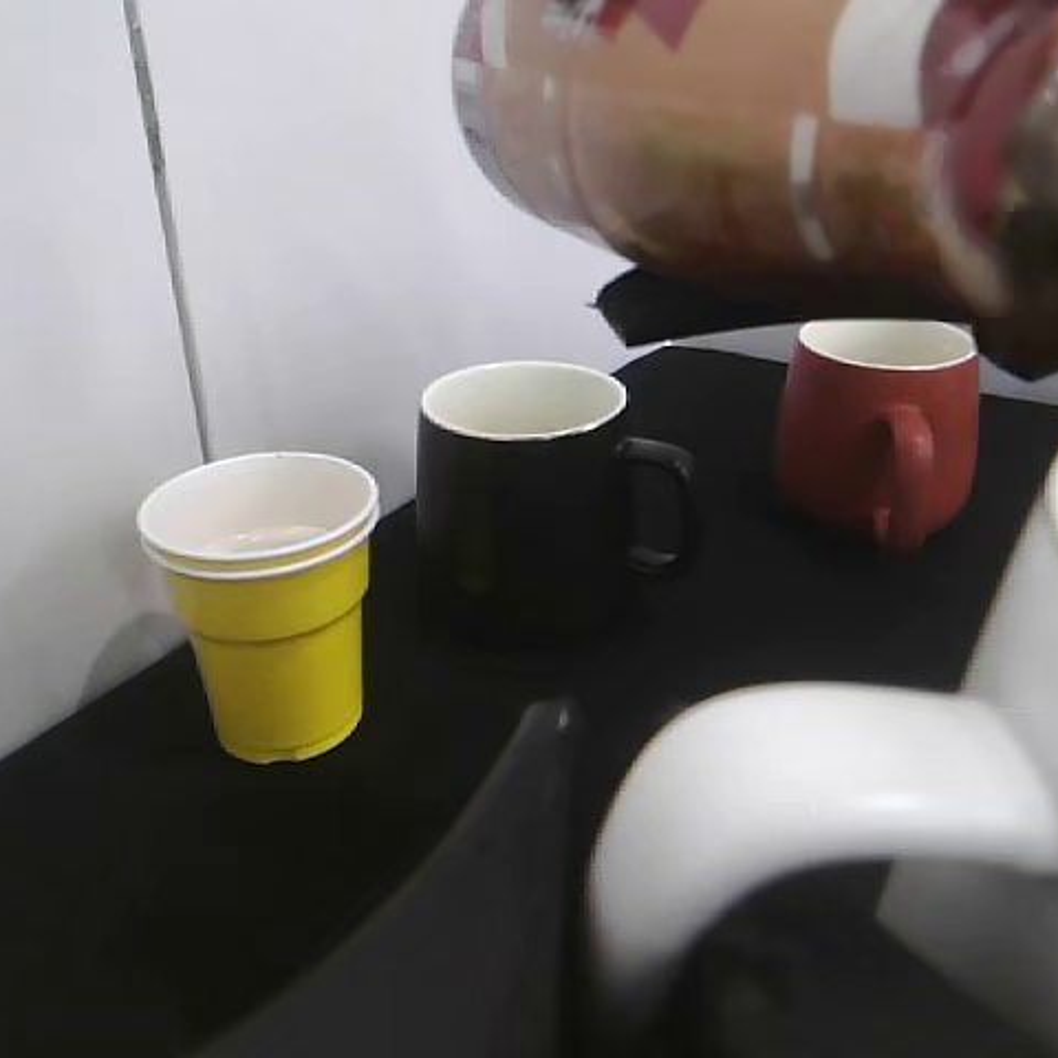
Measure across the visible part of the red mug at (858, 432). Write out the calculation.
Physical span ≈ 8.9 cm
Endpoints: (781, 429), (977, 437)
Apparent span = √((977 - 781)² + (437 - 429)²) = 196 px
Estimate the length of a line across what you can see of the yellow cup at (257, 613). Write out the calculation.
Physical span ≈ 10.4 cm
Endpoints: (257, 455), (257, 761)
Apparent span = 761 - 455 = 306 px
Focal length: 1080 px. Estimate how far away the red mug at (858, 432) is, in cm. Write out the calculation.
Distance from the camera = focal length · physical span / apparent span = 1080 · 8.9 / 196 = 49.0 cm
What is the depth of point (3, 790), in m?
0.35
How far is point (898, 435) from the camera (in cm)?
46.1
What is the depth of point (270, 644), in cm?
33.9
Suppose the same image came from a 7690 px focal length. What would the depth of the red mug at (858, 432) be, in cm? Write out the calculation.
Distance from the camera = focal length · physical span / apparent span = 7690 · 8.9 / 196 = 349.2 cm
